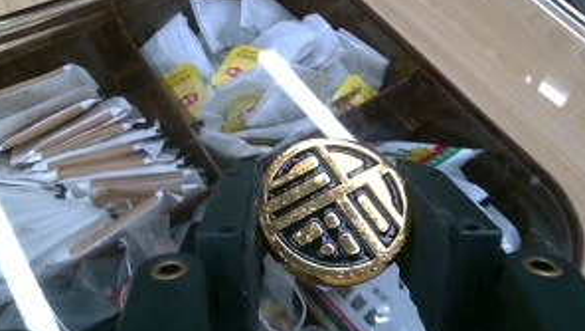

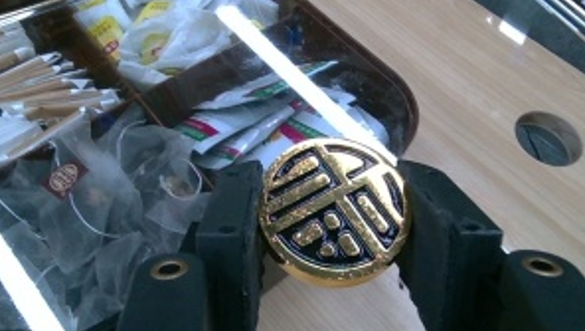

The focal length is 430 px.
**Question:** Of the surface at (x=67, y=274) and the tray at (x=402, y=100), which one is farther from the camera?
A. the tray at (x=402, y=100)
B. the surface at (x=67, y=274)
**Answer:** A

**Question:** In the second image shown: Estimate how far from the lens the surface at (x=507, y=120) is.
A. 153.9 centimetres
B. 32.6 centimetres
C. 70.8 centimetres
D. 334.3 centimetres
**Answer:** B

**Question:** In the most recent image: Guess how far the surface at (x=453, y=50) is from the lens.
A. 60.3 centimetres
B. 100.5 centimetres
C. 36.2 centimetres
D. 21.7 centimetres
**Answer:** C

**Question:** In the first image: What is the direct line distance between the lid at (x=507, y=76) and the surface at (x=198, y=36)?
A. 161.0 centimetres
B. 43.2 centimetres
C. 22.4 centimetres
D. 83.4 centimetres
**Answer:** C

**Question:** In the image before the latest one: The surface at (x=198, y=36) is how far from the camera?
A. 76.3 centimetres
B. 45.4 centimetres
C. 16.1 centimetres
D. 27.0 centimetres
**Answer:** D

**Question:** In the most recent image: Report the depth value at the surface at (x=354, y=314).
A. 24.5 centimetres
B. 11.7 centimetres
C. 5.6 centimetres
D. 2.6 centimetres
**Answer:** A

